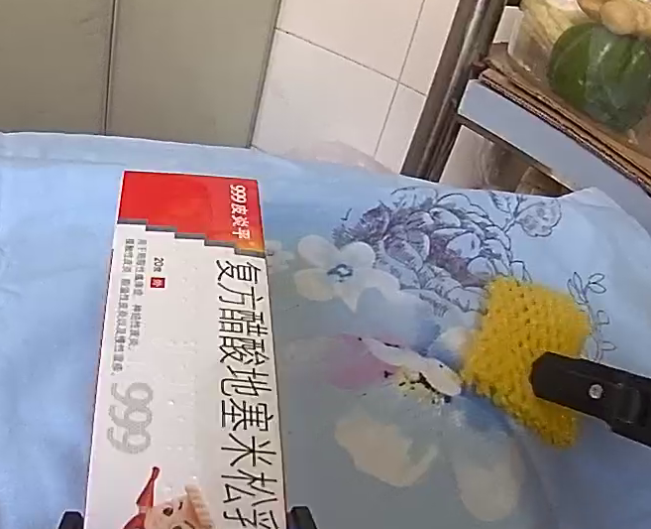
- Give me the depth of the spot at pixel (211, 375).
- 128 mm
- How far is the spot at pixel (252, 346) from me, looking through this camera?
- 137 mm
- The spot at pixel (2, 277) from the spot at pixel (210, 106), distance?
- 863 mm
